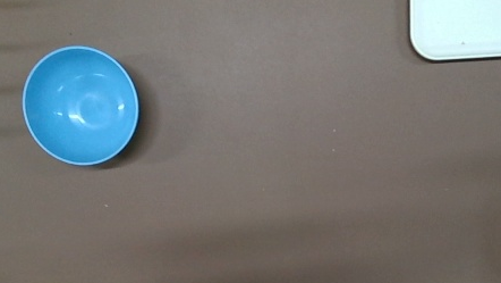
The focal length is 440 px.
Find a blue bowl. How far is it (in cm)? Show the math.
Location: (79, 94)
Endpoints: (80, 47), (80, 164)
Apparent size = 164 - 47 = 117 px
Physical size ≈ 13.6 cm
Depth = focal length * physical size / apparent size = 440 * 13.6 / 117 = 51.1 cm
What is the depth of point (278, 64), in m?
0.544
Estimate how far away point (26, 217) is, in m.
0.581
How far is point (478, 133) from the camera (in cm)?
55.3
